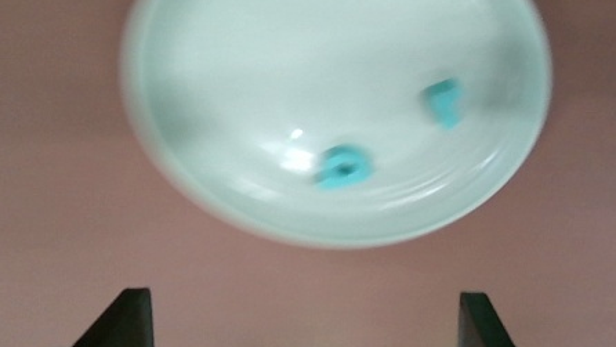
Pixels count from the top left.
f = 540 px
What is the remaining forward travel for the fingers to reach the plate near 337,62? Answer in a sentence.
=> Along where the gripper points, the separation between its tips and the plate near 337,62 is 4.5 in.
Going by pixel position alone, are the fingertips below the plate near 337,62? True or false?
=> True.
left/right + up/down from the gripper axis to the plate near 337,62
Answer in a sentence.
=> The alignment correction needed for the plate near 337,62 in the end effector's frame is 0.3 in to the right and 2.8 in up.
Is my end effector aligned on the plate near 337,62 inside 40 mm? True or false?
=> False
